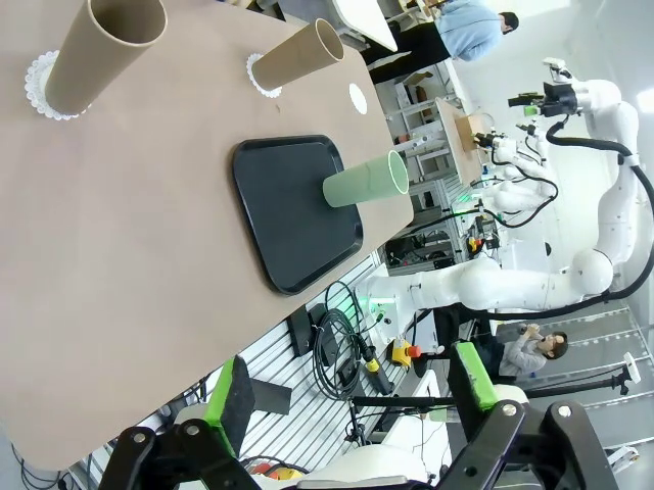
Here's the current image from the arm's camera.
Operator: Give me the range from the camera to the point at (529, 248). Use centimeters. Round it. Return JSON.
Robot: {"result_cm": 232}
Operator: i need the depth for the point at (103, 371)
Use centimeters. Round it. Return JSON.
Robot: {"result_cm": 33}
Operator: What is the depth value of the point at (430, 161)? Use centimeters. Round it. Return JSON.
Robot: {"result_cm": 287}
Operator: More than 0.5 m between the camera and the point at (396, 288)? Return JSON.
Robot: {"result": true}
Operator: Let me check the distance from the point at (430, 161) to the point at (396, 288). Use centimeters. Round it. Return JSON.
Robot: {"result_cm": 207}
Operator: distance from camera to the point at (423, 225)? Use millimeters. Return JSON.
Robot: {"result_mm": 2579}
